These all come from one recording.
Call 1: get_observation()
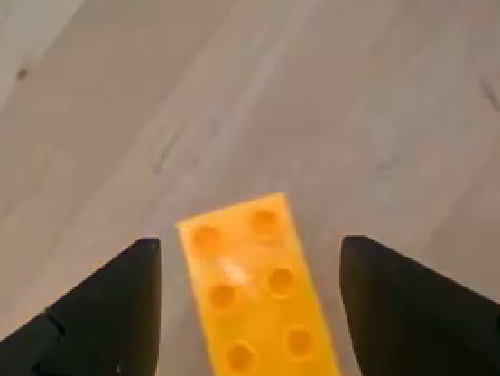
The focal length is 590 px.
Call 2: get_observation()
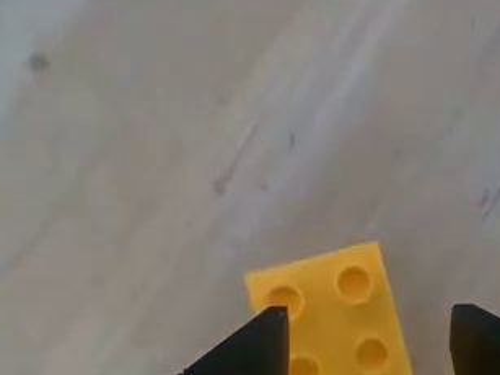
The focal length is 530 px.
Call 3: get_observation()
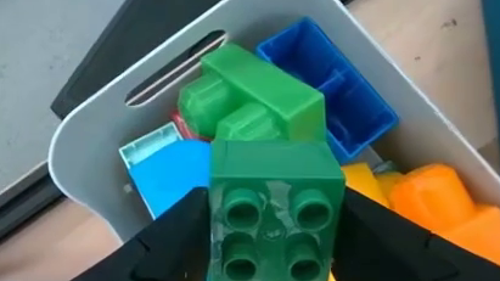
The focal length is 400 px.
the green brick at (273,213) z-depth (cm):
9.1
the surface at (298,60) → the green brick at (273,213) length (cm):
10.9
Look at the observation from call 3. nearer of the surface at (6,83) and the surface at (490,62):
surface at (490,62)
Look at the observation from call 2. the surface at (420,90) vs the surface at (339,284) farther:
surface at (420,90)
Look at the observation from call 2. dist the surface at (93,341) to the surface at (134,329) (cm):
1.1
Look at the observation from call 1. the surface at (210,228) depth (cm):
16.2
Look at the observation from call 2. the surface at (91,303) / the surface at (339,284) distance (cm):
6.9
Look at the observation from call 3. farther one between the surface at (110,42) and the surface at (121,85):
surface at (110,42)
